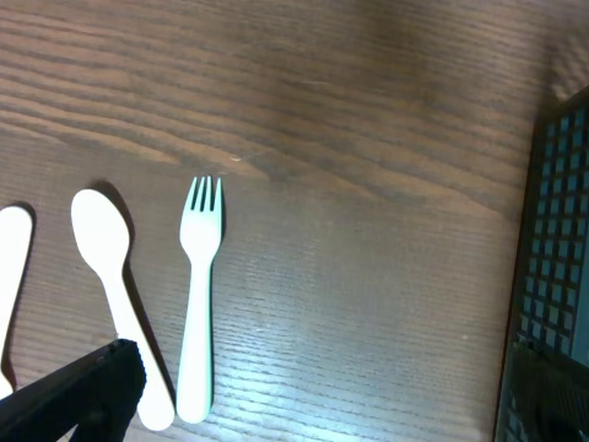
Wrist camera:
Hauling the white spoon at column 101, row 228 over to the white handle at column 193, row 405, which side of the white spoon at column 101, row 228 is the leading side, right or left?
[a] right [b] left
Answer: a
For someone standing across from the camera and looking straight back at it, is the white handle at column 193, row 405 to the right or left of the white spoon at column 101, row 228?
[a] left [b] right
Answer: a
If a gradient fades the image to black at its top edge, which of the white spoon at column 101, row 228 or the white handle at column 193, row 405 would be dimmed more?
[a] the white spoon [b] the white handle
Answer: a
